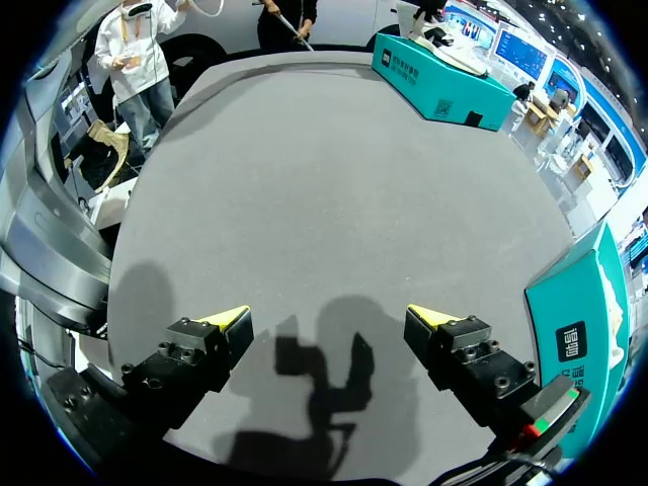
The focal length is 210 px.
Q: What's the depth of the spot at column 221, row 336 in this frame, in inches? Number only.
A: 2.8
Q: I'd like to know the distance between the spot at column 221, row 336 and the spot at column 260, row 108. Report lengths in inches. Number only.
A: 17.6
Q: How far from the camera would you say the spot at column 260, row 108 is, in inches? Number only.
A: 15.1
Q: Which is closer to where the photo was taken from, the spot at column 389, row 208 or the spot at column 238, row 370?
A: spot at column 238, row 370
